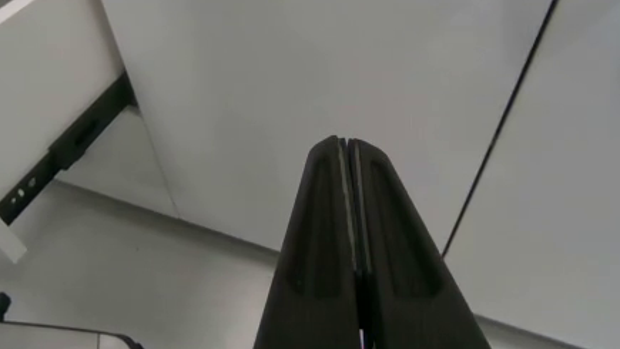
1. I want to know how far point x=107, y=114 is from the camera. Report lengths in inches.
20.9 in
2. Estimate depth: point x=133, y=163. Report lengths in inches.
25.8 in
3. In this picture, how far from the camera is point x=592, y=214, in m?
0.468 m
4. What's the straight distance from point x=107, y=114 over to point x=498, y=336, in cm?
65.5 cm
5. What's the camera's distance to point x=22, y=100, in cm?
42.8 cm
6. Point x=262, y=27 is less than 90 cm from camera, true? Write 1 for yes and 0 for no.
1
